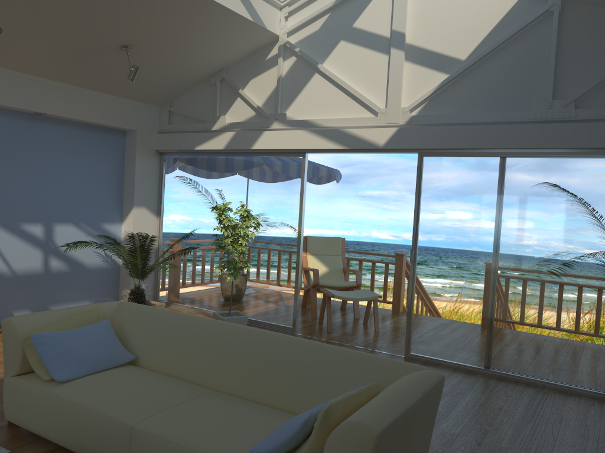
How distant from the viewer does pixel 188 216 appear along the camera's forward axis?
6.58m

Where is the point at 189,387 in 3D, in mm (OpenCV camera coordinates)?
(-639, 917, 2975)

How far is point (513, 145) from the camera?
446cm

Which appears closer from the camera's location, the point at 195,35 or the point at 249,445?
the point at 249,445

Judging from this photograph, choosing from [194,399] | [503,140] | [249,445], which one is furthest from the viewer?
[503,140]

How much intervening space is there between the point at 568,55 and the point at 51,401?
4514mm

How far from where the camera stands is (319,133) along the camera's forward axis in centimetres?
544

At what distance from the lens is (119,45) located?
5.15 metres

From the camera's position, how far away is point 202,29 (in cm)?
525

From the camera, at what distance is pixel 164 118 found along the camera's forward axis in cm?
668

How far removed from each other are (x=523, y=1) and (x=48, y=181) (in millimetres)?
5032

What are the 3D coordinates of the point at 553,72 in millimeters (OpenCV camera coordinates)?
(2078, -1272, 4331)

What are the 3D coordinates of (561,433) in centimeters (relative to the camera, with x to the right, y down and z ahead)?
(172, 138, 348)

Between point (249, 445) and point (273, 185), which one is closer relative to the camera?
point (249, 445)

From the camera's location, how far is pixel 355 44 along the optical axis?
5.33 metres

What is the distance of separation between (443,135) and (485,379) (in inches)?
86.2

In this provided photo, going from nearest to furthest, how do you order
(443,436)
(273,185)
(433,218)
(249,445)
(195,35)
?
1. (249,445)
2. (443,436)
3. (433,218)
4. (195,35)
5. (273,185)

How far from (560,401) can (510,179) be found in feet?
6.06

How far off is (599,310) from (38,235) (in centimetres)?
546

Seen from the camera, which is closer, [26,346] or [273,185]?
[26,346]

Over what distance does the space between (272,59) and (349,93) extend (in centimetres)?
108

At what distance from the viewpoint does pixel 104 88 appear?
589 cm

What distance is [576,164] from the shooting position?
4.28m
